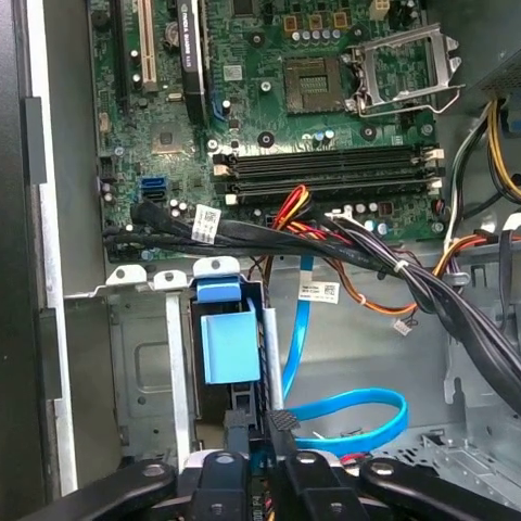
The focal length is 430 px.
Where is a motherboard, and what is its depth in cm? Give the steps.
Pixel: (232, 102)
Edges: (97, 121), (434, 121)
Size in the image = 434 − 97 = 337 px
True size ≈ 24.4 cm
Distance from the camera = focal length × true size / size in the image = 430 × 24.4 / 337 = 31.1 cm
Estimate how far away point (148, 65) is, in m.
0.30
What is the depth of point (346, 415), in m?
0.32
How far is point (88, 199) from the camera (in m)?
0.26
